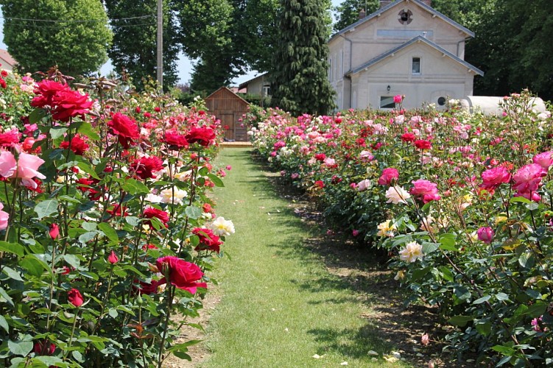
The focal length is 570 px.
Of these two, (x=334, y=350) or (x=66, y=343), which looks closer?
(x=66, y=343)

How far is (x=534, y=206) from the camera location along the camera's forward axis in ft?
8.10

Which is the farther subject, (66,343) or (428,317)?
(428,317)

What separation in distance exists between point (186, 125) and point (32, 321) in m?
5.93

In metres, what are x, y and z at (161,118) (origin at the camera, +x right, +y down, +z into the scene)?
(-1.21, -0.69, 5.95)

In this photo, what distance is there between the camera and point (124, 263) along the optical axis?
98.1 inches

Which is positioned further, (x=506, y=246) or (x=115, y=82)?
(x=115, y=82)

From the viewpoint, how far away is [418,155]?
16.4 feet

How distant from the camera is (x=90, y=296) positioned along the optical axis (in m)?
2.26

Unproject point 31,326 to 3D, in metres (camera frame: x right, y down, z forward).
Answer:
(-0.88, 0.51, 2.03)

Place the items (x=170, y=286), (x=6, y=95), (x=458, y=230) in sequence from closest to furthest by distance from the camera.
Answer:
(x=170, y=286), (x=458, y=230), (x=6, y=95)

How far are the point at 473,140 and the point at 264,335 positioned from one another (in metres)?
3.47

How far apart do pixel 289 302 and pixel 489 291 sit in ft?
7.43

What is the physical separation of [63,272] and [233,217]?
20.7 feet

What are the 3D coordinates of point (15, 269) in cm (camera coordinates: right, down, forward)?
(-89, 29, 193)

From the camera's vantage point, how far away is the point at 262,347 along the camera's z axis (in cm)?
382

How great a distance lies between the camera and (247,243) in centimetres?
691

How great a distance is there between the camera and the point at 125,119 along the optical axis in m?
2.30

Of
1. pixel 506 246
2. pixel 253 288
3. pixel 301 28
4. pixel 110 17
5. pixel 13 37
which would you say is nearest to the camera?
pixel 506 246

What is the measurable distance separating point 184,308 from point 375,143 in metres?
3.73

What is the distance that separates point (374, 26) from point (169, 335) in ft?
113

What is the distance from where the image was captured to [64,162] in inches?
93.9

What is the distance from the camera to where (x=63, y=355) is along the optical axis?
2062 millimetres
